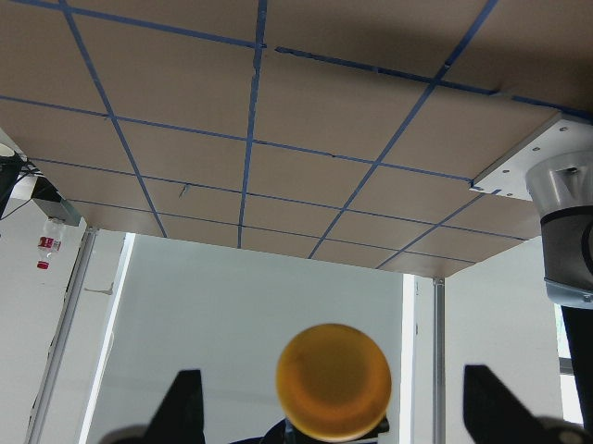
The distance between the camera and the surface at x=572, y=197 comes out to 0.673m.
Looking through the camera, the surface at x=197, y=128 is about 0.753m away.
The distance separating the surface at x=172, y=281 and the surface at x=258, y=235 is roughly 0.671m.
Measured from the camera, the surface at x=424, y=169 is 0.804m away.
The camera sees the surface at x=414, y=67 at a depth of 0.559m.
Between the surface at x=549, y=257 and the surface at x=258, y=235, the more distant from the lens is the surface at x=258, y=235.
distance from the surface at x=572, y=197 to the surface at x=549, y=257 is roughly 0.101m
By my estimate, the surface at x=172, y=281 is 1.782m from the camera.
